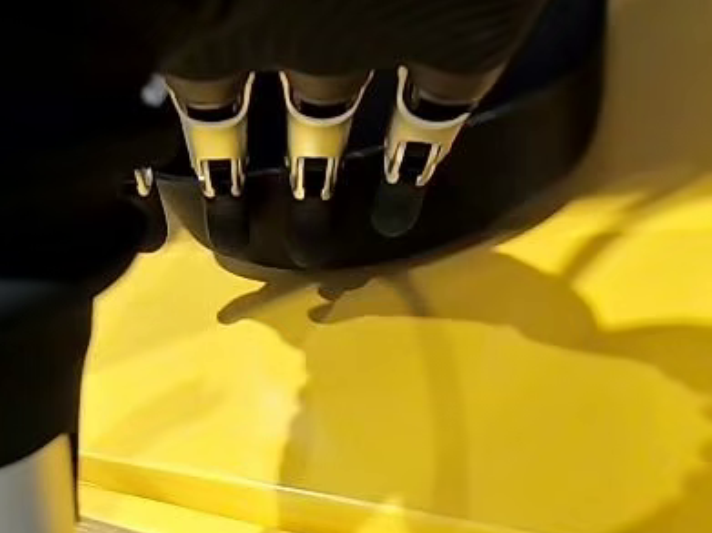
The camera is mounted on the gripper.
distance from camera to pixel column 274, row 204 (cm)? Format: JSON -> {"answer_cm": 17.1}
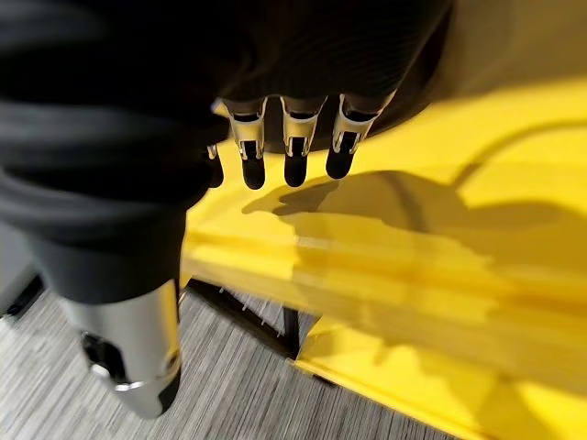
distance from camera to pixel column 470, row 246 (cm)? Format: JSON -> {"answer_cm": 14.3}
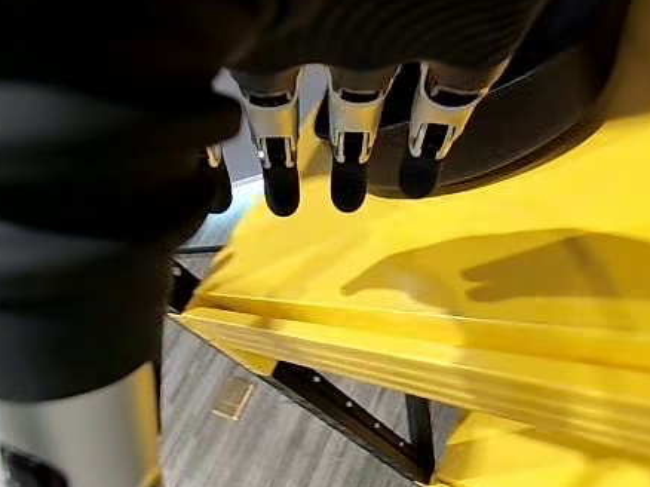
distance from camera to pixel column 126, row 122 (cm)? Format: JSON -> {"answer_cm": 5.0}
